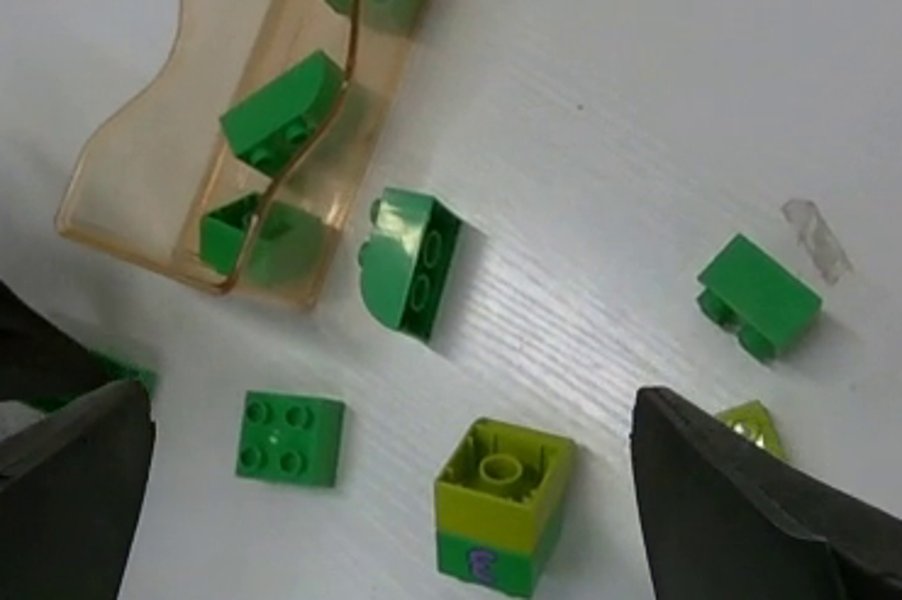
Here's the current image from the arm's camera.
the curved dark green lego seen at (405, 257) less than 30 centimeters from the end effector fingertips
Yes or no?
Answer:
yes
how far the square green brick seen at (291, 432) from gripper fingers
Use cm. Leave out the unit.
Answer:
19.8
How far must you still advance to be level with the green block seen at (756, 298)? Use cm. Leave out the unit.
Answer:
9.8
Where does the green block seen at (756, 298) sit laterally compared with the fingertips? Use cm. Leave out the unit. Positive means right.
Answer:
10.3
